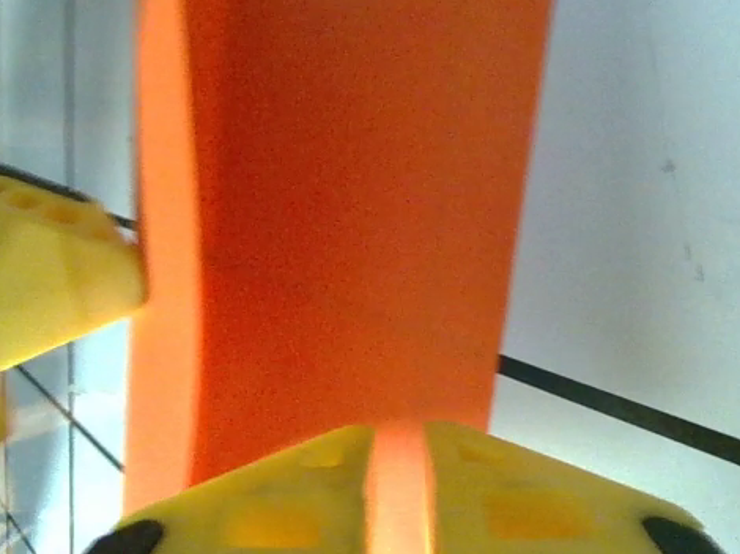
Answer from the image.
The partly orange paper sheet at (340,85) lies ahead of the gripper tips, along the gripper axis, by 3.0 in.
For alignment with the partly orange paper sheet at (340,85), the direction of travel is left.
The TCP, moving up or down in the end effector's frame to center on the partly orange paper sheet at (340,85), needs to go 1.5 in up.
